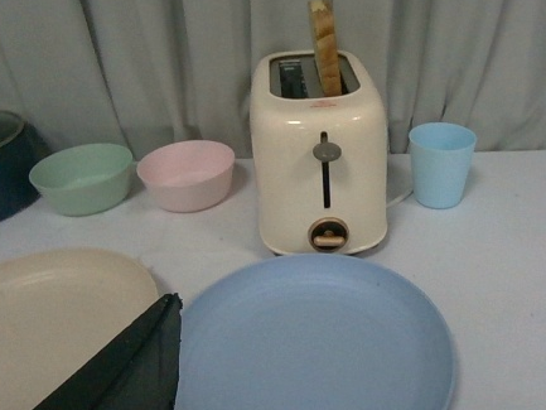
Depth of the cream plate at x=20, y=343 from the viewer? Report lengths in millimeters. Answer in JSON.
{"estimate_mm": 459}

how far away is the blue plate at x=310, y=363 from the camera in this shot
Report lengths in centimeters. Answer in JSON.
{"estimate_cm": 40.6}

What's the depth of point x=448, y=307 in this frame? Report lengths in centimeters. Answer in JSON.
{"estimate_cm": 45.0}

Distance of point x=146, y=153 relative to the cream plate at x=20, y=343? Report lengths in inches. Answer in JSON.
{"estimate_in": 13.4}

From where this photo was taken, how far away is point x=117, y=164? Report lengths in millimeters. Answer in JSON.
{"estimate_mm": 700}

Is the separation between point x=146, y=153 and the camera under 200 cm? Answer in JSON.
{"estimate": true}

